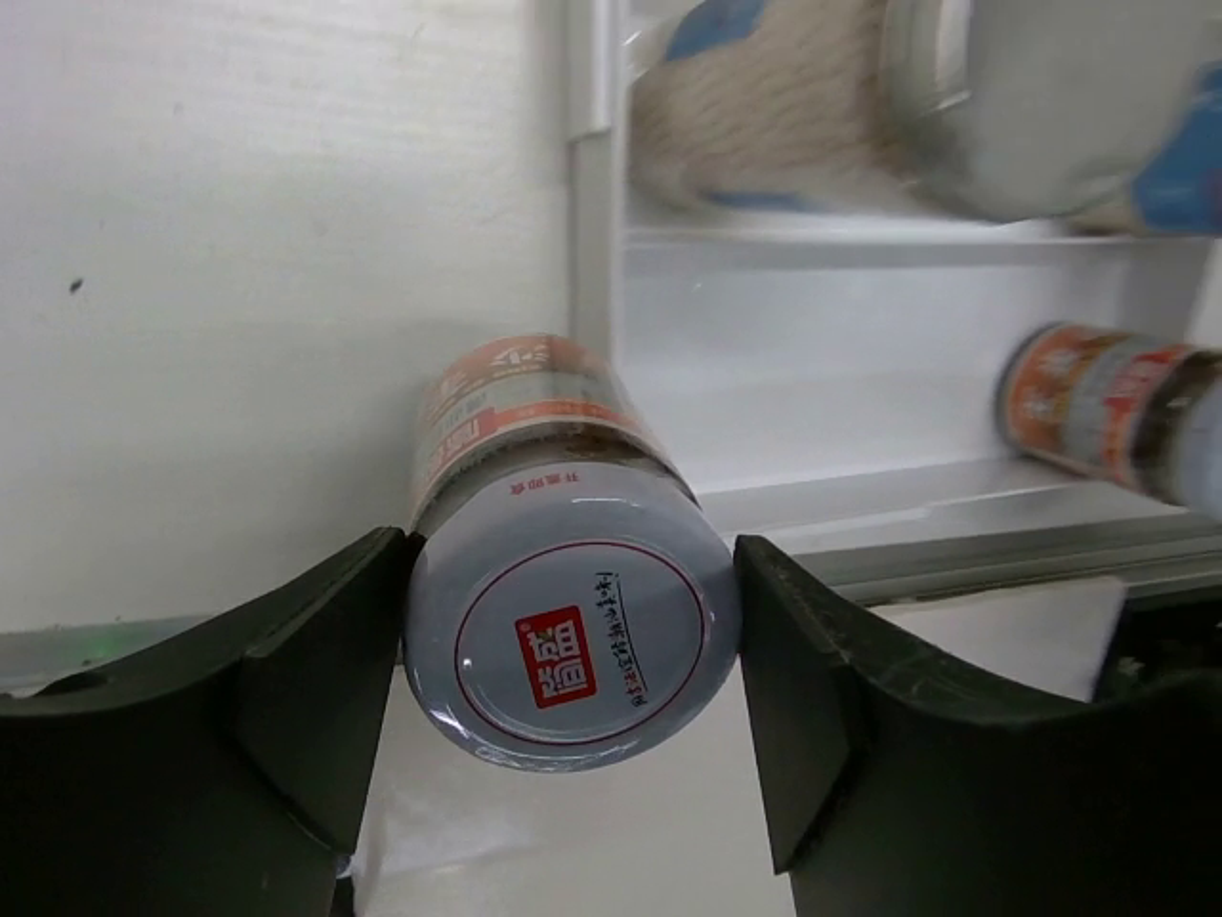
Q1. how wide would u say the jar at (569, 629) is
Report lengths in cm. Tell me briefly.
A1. Width-wise, the jar at (569, 629) comes in at 5.4 centimetres.

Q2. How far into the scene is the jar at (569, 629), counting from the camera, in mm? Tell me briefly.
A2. The distance between the lens and the jar at (569, 629) is 129 millimetres.

